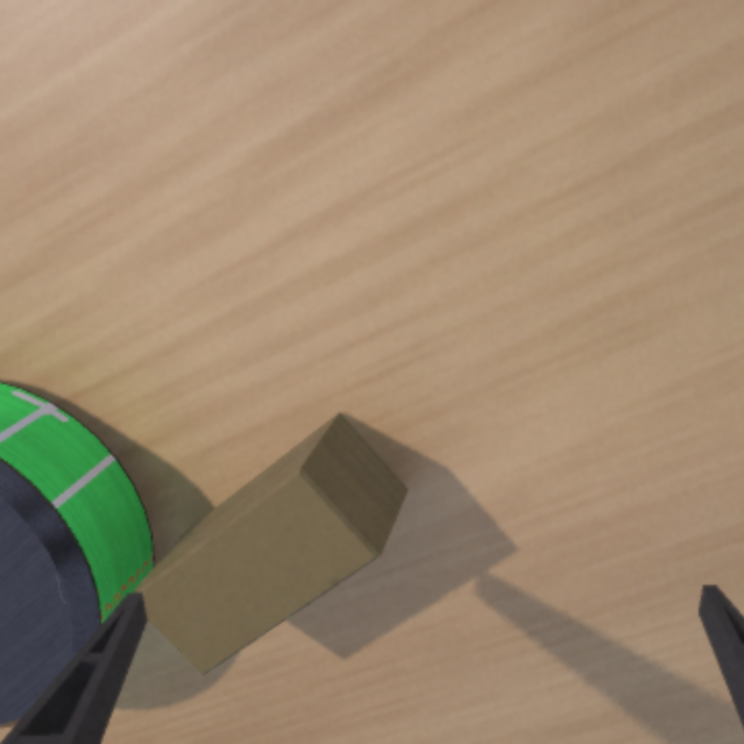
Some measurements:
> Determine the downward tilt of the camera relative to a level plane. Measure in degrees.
66°
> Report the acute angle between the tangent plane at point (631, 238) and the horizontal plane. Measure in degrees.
0°
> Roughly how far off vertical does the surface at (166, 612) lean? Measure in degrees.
90°
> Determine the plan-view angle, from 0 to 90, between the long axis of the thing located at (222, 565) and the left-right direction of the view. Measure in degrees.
42°
